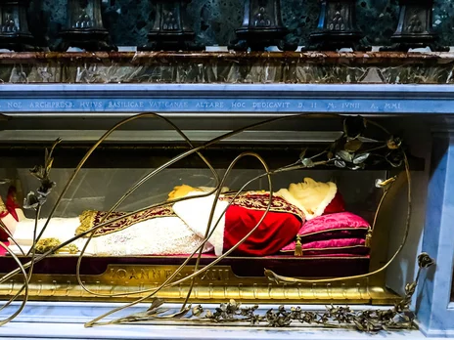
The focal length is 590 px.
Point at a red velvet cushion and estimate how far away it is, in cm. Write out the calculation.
Position in the image: (331, 247)
Endpoints: (280, 250), (369, 248)
Size in pixels = sqrt((369 - 280)^2 + (250 - 248)^2) = 89 px
Actual size ≈ 42.3 cm
Distance from the camera = focal length * actual size / size in pixels = 590 * 42.3 / 89 = 280.4 cm
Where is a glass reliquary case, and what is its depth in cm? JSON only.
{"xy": [174, 208], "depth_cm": 286.0}
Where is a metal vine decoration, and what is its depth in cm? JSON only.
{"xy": [226, 313], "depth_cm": 272.6}
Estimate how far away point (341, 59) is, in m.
2.502
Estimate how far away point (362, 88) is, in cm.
242.0
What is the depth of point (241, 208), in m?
2.750
